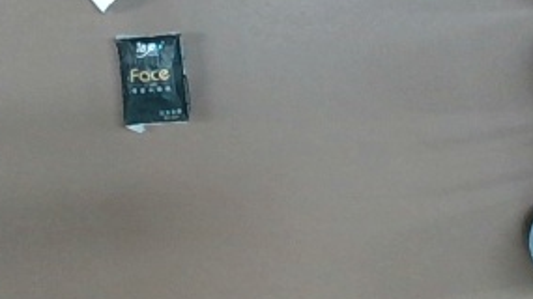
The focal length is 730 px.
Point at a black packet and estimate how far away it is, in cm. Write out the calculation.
Location: (150, 70)
Opposite edges: (149, 35), (157, 123)
Span in pixels = sqrt((157 - 149)**2 + (123 - 35)**2) = 88 px
True span ~ 7.2 cm
Distance = focal length * true span / span in pixels = 730 * 7.2 / 88 = 59.7 cm
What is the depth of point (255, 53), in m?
0.611
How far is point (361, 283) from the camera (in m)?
0.629
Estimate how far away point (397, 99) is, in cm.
61.2
